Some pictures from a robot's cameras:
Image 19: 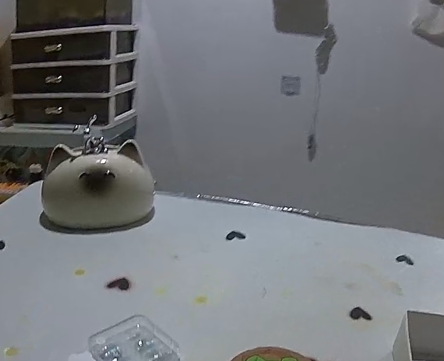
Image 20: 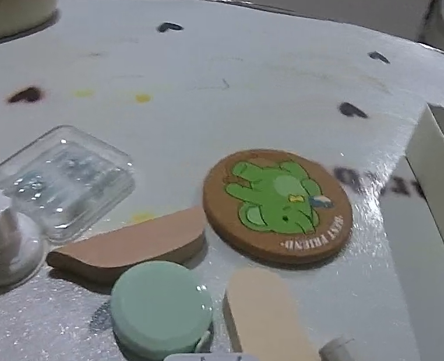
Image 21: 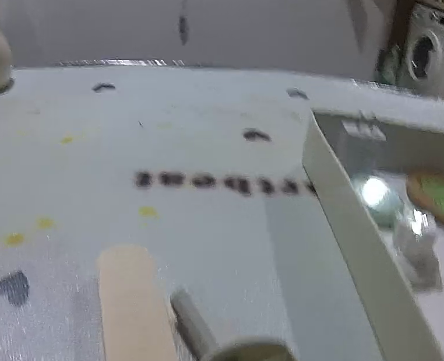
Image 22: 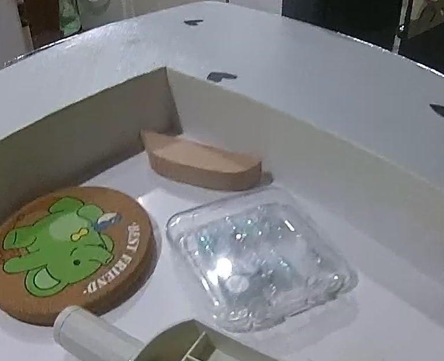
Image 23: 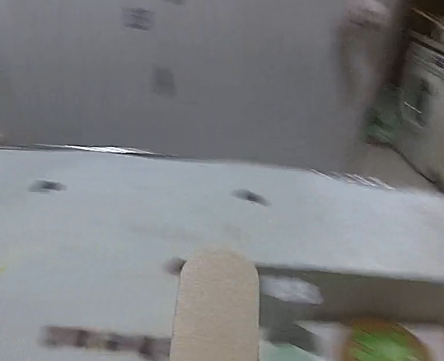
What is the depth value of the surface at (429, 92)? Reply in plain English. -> I'd estimate 2695 millimeters.
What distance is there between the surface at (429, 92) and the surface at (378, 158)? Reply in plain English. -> Around 602 millimeters.
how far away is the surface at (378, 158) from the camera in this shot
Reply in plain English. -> 2844 millimeters.
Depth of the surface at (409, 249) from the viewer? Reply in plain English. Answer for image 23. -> Depth: 502 millimeters.
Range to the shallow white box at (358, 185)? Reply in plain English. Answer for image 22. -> I'd estimate 227 millimeters.
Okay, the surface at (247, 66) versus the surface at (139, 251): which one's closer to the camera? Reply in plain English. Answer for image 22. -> Looks like the surface at (139, 251).
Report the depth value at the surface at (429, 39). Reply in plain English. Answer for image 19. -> Looks like 1085 millimeters.
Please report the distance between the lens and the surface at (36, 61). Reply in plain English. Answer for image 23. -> The surface at (36, 61) sits about 1126 millimeters away.
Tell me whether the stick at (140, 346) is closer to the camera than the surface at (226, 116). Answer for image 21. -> yep
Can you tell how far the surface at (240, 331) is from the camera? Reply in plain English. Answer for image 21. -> That's 221 millimeters.
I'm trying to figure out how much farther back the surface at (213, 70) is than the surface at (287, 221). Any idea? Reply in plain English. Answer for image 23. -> I'd say 648 millimeters.
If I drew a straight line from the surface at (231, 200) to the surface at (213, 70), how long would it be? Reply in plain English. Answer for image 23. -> 706 millimeters or so.
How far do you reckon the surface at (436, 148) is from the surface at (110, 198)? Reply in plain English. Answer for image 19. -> About 980 millimeters apart.
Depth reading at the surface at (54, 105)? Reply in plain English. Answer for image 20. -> 335 millimeters.
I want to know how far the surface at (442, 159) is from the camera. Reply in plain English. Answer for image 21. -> 407 millimeters, roughly.
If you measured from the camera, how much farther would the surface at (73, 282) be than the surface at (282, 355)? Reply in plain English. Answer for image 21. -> The surface at (73, 282) is 59 millimeters farther back.
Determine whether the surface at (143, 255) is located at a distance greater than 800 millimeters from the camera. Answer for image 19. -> nope
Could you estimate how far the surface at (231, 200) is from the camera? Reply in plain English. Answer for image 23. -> 539 millimeters, roughly.
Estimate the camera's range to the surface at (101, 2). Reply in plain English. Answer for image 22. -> Maybe 2637 millimeters.
